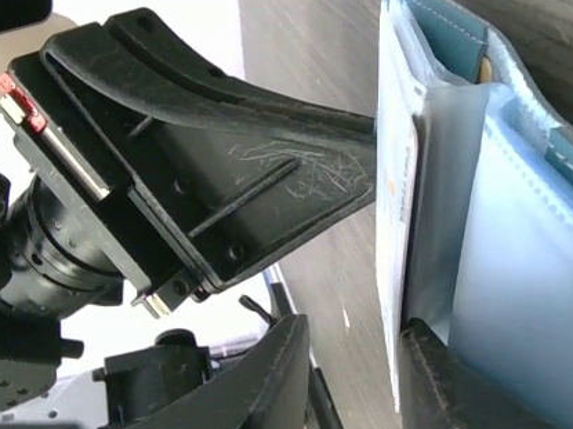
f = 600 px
Looking through the camera, pixel 3,362 is about 29 cm away.
The z-distance from the camera to pixel 376,320 is 28 cm.
Pixel 214,272 is at a depth of 21 cm.
